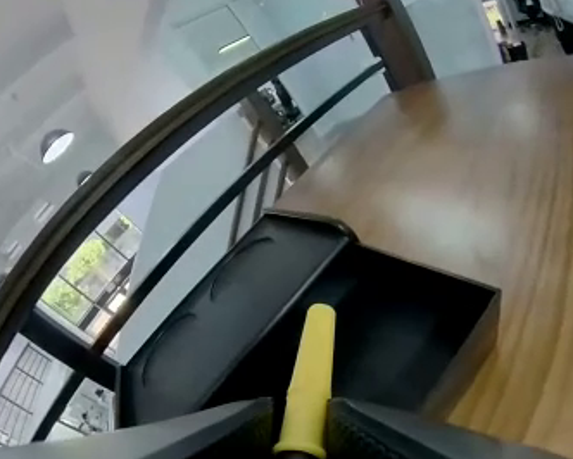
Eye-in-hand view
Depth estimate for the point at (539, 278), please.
13.1 cm
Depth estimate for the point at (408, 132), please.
43.8 cm
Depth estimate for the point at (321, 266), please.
17.7 cm
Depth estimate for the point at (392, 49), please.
97.6 cm
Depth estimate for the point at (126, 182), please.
51.1 cm
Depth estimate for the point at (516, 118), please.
28.1 cm
